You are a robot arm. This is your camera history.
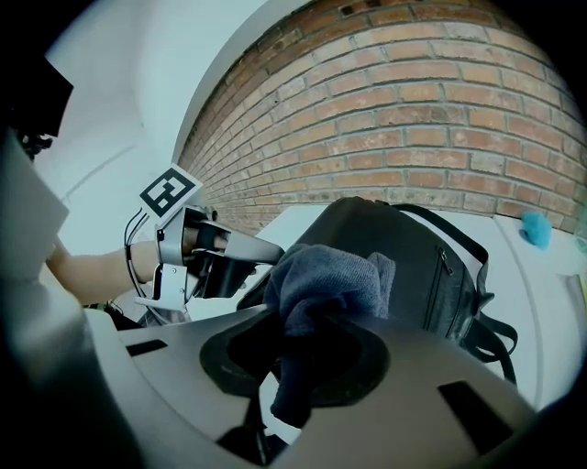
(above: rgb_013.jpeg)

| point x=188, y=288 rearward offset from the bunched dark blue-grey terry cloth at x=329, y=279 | 27 mm |
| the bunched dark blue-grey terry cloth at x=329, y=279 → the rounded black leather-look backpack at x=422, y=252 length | 160 mm |
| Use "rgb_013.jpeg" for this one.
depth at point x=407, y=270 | 139 mm |
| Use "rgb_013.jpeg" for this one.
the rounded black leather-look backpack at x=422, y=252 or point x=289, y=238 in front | the rounded black leather-look backpack at x=422, y=252 |
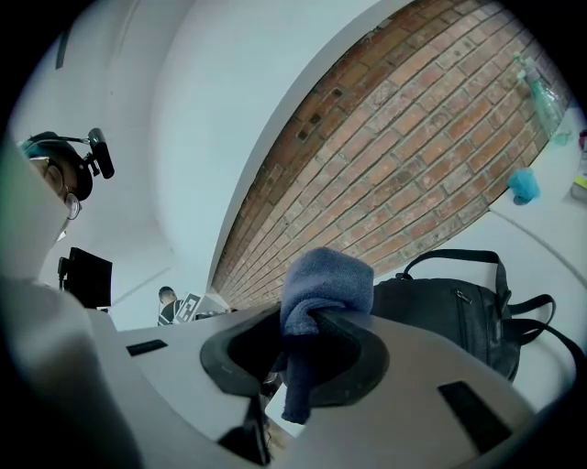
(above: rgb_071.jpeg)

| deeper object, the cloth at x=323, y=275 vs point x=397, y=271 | point x=397, y=271 |
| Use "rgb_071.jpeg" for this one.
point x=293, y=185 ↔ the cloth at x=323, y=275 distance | 531 mm |
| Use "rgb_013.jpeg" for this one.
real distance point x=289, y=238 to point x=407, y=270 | 357 mm |
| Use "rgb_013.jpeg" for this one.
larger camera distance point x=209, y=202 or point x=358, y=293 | point x=209, y=202 |
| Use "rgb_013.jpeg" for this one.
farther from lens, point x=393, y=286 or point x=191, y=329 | point x=393, y=286 |
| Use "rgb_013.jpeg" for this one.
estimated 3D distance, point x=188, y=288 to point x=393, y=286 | 225 mm |
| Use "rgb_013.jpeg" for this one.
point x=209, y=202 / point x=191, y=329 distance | 1682 mm |
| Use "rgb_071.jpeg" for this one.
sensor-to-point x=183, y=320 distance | 154 mm |
